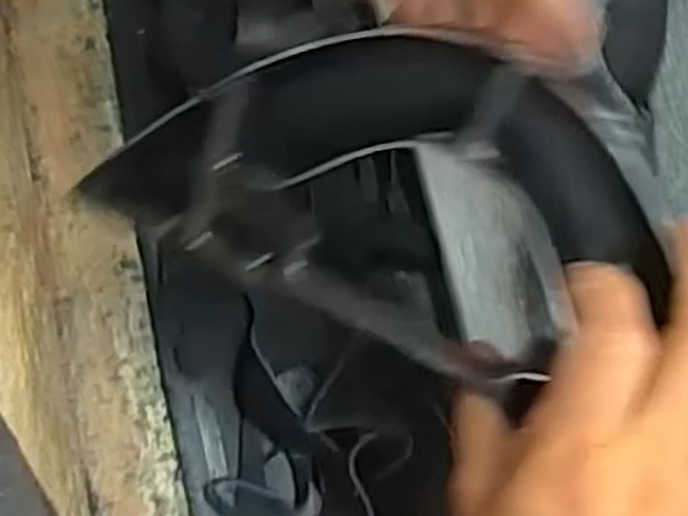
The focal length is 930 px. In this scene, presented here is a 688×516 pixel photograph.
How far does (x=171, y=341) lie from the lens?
0.464 m

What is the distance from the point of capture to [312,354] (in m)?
0.471

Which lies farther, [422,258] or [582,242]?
[422,258]

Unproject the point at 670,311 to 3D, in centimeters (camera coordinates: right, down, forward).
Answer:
(9.8, 1.6, 27.4)

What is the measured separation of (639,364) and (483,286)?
7.56 inches

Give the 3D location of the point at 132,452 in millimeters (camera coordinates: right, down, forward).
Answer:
(-98, 91, 453)

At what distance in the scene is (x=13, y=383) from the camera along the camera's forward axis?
429 mm

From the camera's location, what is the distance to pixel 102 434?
45.5 centimetres

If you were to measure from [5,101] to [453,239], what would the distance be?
0.245 meters

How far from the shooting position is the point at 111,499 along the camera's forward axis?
44.8 cm

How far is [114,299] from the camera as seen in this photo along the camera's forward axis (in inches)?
18.47

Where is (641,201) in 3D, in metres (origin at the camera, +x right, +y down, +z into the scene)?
(0.091, -0.017, 0.279)

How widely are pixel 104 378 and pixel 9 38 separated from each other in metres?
0.190

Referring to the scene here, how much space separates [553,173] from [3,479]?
0.197 meters

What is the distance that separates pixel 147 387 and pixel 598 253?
254mm

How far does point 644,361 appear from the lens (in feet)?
0.847

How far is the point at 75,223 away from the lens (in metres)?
0.473

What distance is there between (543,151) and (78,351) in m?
0.268

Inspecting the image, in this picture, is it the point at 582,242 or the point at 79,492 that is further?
the point at 79,492

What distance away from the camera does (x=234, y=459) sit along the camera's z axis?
0.451 metres
